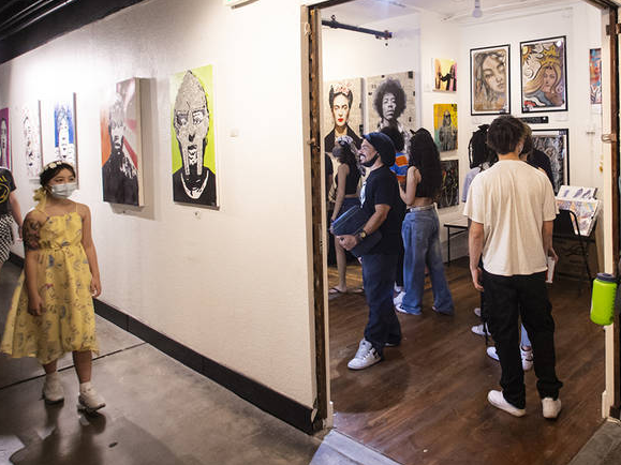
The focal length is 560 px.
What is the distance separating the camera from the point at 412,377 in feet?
12.6

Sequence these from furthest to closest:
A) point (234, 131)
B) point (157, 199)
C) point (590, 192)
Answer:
point (590, 192)
point (157, 199)
point (234, 131)

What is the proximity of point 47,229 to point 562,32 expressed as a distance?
17.7ft

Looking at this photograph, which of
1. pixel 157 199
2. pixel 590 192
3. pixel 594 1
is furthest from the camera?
pixel 590 192

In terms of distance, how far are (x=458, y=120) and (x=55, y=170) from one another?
498 cm

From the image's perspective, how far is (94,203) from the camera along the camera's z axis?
551 centimetres

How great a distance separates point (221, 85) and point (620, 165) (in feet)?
7.96

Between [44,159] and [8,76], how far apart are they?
176 centimetres

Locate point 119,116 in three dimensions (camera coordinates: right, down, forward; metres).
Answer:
(-1.53, -0.96, 4.74)

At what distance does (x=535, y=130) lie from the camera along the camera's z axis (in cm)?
630

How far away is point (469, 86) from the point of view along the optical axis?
6791 millimetres

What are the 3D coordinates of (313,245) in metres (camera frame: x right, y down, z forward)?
(0.03, 0.07, 3.12)

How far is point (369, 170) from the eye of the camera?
414 centimetres

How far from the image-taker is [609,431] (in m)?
3.01

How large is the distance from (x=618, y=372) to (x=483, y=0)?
455 centimetres

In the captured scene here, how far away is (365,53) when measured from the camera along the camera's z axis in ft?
24.4

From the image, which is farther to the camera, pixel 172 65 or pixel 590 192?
pixel 590 192

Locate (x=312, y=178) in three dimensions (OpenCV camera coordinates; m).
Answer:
(0.02, -0.30, 3.09)

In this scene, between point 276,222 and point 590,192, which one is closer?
point 276,222

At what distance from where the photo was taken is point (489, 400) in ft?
11.2

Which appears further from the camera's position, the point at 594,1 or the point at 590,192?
the point at 590,192

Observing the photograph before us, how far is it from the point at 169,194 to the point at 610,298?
3.12 m

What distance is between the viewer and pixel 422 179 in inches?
182
